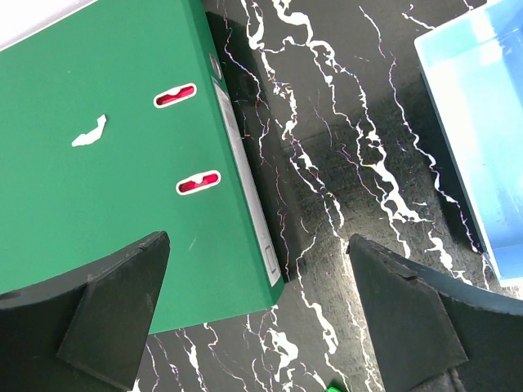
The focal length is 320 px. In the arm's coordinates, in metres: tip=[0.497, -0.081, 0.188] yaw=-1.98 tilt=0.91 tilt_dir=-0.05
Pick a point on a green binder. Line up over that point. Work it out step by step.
Green binder: pixel (99, 163)
Going straight down, the gripper lands at: (334, 214)
Gap right in the image: about -0.197 m
Gap up in the image: about 0.045 m
Image right, in the arm's axes = (cos(yaw), sin(yaw)) = (cos(-1.98), sin(-1.98)) = (-0.398, -0.917)
Image up, in the arm's axes = (-sin(yaw), cos(yaw)) = (0.917, -0.398)
Move = gap right * image right + gap up * image up = -0.197 * (-0.398, -0.917) + 0.045 * (0.917, -0.398) = (0.120, 0.163) m
Goal = tip + move = (0.497, -0.081) + (0.120, 0.163) = (0.617, 0.082) m
Length of the move = sqrt(0.120^2 + 0.163^2) = 0.202 m
Lined up to begin with (within 0.02 m)? 0.202 >= 0.02, so no
